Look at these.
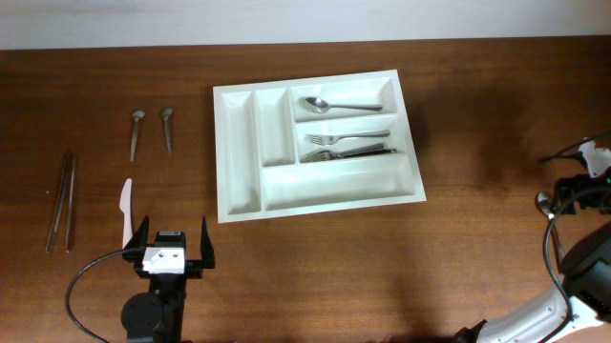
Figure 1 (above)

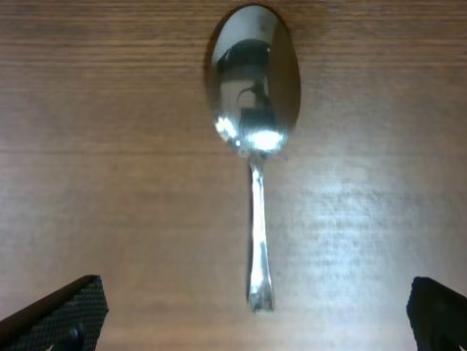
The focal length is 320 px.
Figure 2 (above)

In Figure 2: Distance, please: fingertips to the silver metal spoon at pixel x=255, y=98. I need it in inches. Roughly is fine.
Roughly 3 in.
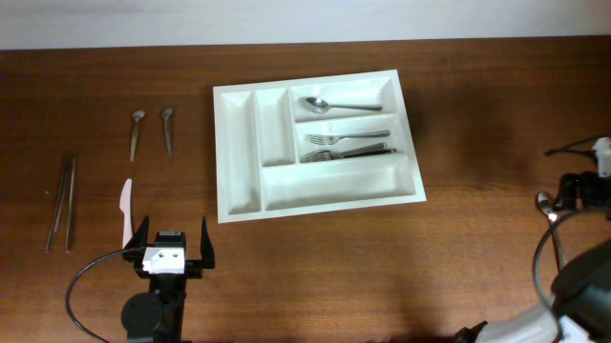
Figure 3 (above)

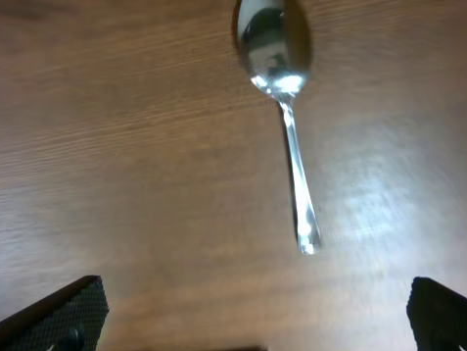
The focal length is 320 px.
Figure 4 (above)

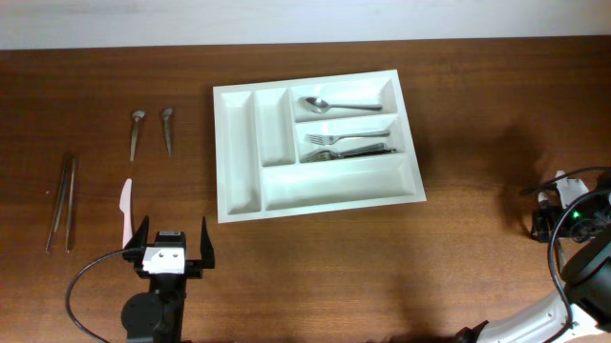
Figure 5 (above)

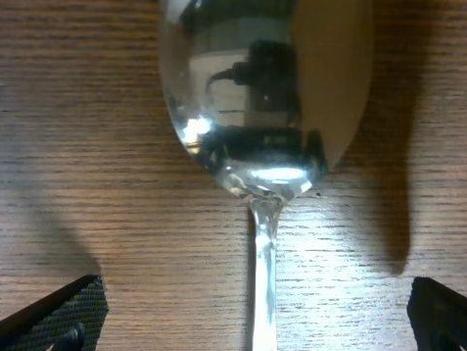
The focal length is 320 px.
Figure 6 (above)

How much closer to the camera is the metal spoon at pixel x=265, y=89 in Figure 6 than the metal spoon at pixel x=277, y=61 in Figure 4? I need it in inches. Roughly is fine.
5 in.
